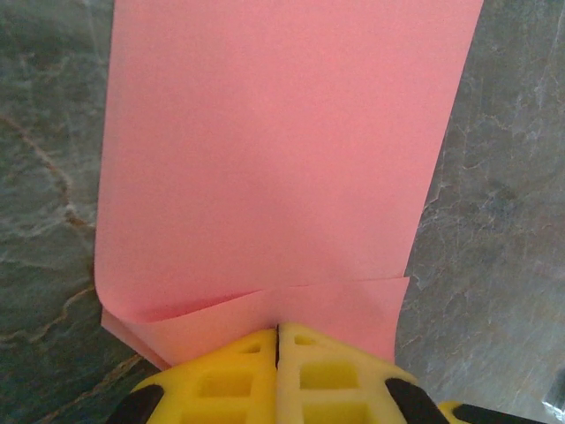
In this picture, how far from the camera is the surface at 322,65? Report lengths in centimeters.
Roughly 8.1 cm from the viewpoint.

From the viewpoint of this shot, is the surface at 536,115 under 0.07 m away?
No.

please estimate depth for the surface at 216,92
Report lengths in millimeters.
I'd estimate 67 mm.

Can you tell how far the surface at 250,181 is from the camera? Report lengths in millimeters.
77 mm or so.

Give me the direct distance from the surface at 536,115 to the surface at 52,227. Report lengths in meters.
roughly 0.200 m

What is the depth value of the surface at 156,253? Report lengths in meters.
About 0.068 m from the camera.

